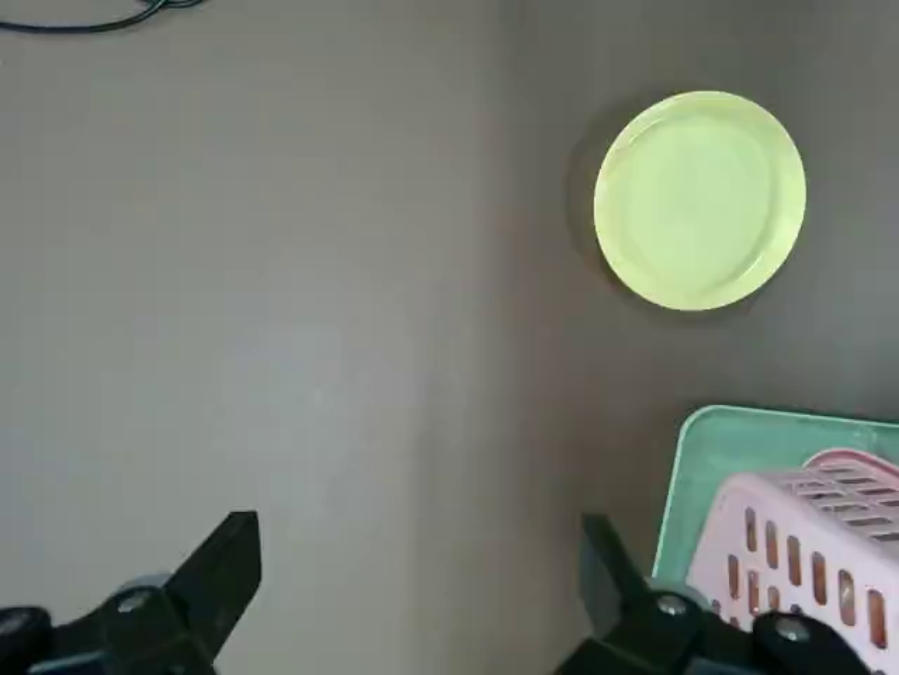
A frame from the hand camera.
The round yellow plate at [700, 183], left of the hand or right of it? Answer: right
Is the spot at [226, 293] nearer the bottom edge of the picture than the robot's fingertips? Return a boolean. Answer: false
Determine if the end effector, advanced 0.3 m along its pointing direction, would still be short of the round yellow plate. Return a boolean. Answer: true
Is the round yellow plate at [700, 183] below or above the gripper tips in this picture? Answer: above
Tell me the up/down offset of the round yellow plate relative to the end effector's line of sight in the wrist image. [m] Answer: 0.152 m up
